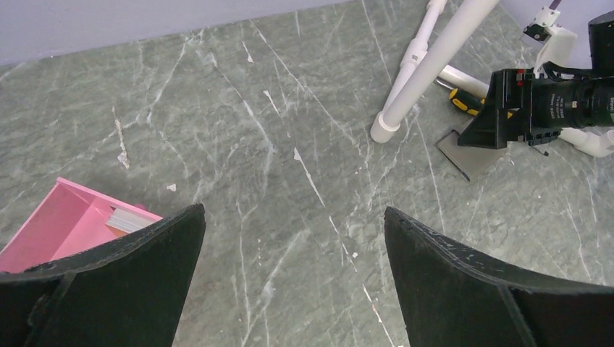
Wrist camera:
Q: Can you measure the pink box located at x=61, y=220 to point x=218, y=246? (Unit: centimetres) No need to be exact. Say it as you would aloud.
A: seventeen centimetres
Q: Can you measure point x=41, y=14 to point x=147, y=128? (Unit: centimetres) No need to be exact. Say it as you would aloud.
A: twenty centimetres
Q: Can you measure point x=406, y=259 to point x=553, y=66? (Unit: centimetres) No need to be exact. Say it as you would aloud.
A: forty-two centimetres
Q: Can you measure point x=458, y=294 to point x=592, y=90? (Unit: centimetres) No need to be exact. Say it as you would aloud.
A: forty-one centimetres
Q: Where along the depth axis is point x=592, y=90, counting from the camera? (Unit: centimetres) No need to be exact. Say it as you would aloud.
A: thirty-four centimetres
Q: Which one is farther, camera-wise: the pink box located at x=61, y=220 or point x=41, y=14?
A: point x=41, y=14
